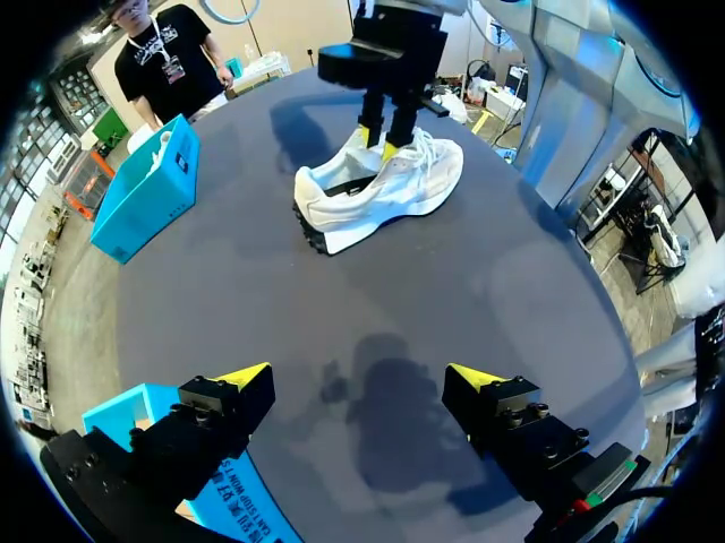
Can you tell me which is farther away, the spot at pixel 368,475 or the spot at pixel 423,261?
Options: the spot at pixel 368,475 | the spot at pixel 423,261
=> the spot at pixel 423,261
Can you tell how far the spot at pixel 324,480 is from the camera?
Options: 0.22 meters | 0.15 meters | 0.08 meters | 0.11 meters
=> 0.22 meters
Please estimate how far the spot at pixel 368,475 lies from the spot at pixel 423,261.
Options: 0.52 meters | 0.29 meters
=> 0.29 meters
How far into the scene is the spot at pixel 418,390, counting from the camera?
Options: 0.26 meters | 0.47 meters | 1.61 meters | 0.87 meters
=> 0.26 meters
The spot at pixel 386,151 vs the spot at pixel 170,200, which is nearer the lens?
Options: the spot at pixel 386,151 | the spot at pixel 170,200
=> the spot at pixel 386,151
Is the separation between the spot at pixel 504,207 and the camera under 0.21 meters?
Options: Yes | No
=> No
